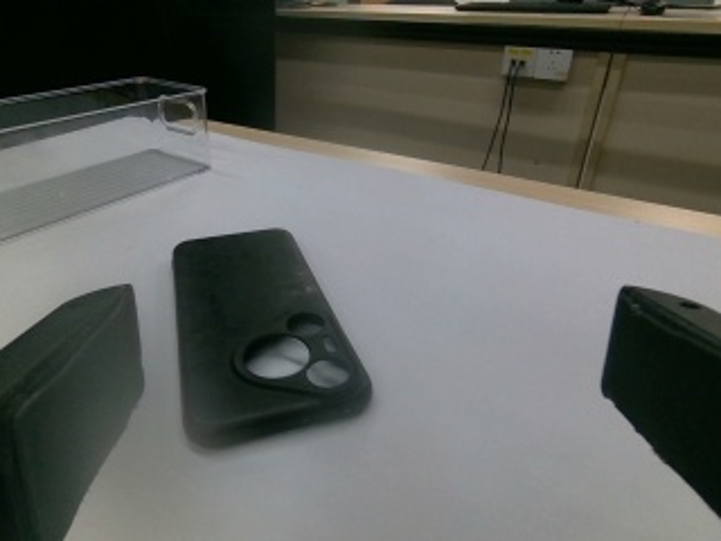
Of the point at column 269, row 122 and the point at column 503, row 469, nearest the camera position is the point at column 503, row 469.
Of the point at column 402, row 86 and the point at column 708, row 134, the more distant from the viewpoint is the point at column 402, row 86.
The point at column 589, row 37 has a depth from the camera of 1.3 metres.
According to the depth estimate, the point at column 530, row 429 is 0.2 metres from the camera.
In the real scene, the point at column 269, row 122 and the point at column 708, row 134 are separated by 1.2 metres, point to point.
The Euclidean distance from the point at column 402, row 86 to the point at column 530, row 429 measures 1.5 metres.
